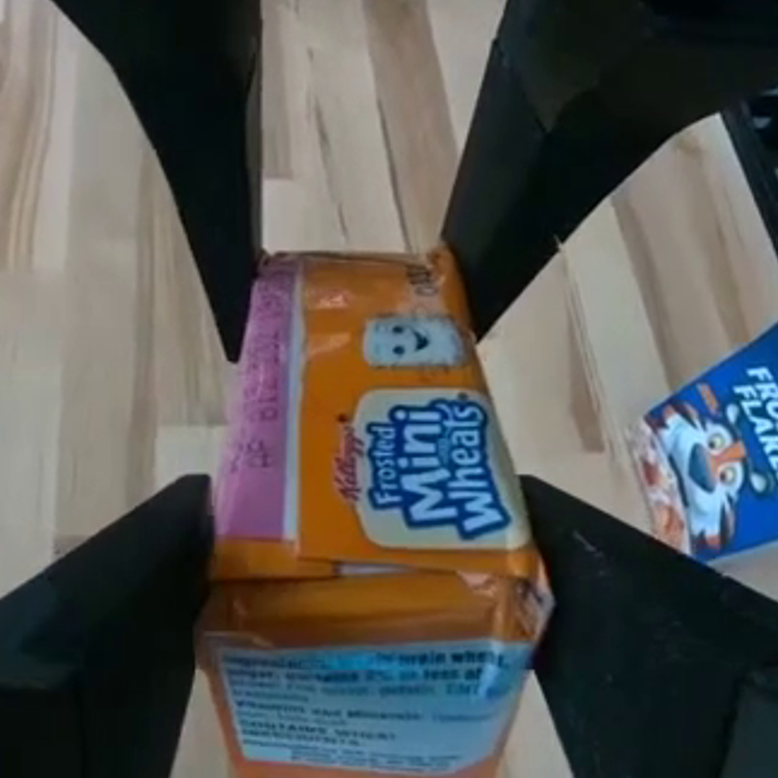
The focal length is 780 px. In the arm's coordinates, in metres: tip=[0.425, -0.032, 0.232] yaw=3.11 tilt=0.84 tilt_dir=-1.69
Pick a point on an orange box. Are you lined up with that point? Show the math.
Orange box: pixel (374, 615)
Where the gripper would land if lowered straight down: (368, 513)
Gap right in the picture ≈ -0.002 m
Gap up in the picture ≈ -0.017 m
Picture right, in the arm's axes = (cos(yaw), sin(yaw)) = (cos(3.11), sin(3.11)) = (-1.000, 0.032)
Picture up, in the arm's axes = (-sin(yaw), cos(yaw)) = (-0.032, -1.000)
Move = gap right × picture right + gap up × picture up = -0.002 × (-1.000, 0.032) + (-0.017) × (-0.032, -1.000) = (0.003, 0.017) m
New position = tip + move = (0.425, -0.032) + (0.003, 0.017) = (0.428, -0.015) m
Length of the move = √(0.003² + 0.017²) = 0.017 m
Lined up (within 0.02 m)? 0.017 < 0.02, so yes
